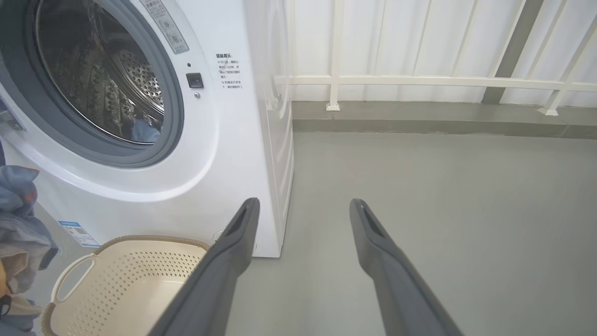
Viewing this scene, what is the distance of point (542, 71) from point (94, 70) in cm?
186.8

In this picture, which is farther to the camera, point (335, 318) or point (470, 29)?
point (470, 29)

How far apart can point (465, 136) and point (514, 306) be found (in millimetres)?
891

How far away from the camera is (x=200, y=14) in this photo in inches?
11.21

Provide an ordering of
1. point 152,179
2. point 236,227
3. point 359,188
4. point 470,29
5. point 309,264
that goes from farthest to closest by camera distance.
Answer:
point 470,29 → point 359,188 → point 309,264 → point 152,179 → point 236,227

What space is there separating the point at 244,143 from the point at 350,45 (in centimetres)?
102.8

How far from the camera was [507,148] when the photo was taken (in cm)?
104.0

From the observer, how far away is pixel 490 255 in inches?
24.12

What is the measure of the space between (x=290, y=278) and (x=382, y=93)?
118.5 cm

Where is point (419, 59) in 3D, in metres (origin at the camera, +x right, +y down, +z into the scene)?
(0.617, -0.632, 1.121)

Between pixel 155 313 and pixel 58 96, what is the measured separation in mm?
525

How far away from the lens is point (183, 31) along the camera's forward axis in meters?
0.310

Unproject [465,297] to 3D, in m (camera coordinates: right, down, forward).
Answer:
(0.404, 0.264, 0.531)

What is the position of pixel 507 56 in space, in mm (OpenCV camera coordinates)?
(1058, -648, 1086)

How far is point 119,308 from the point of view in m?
0.544

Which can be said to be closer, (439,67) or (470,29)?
(470,29)

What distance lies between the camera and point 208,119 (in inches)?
15.42

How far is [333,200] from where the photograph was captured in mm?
811

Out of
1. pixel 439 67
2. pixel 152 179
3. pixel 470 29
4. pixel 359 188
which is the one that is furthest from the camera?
pixel 439 67

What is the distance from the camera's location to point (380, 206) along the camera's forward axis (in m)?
0.779

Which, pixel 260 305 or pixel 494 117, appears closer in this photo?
pixel 260 305

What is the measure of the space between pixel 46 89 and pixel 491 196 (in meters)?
1.270

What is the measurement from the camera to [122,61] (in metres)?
0.690
